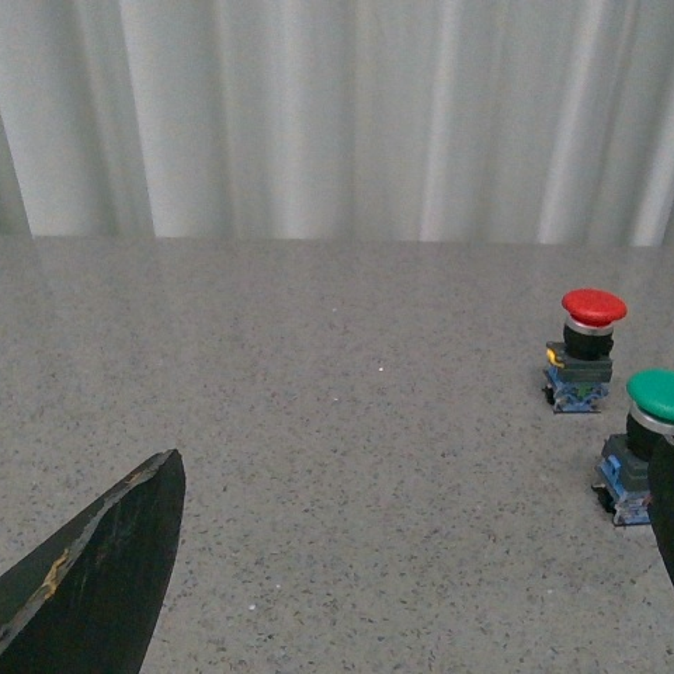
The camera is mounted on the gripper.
The true width of the red button at (594, 308) is 0.036m.
In terms of distance to the camera, between the green button at (671, 396) and the red button at (594, 308) the larger belongs to the red button.
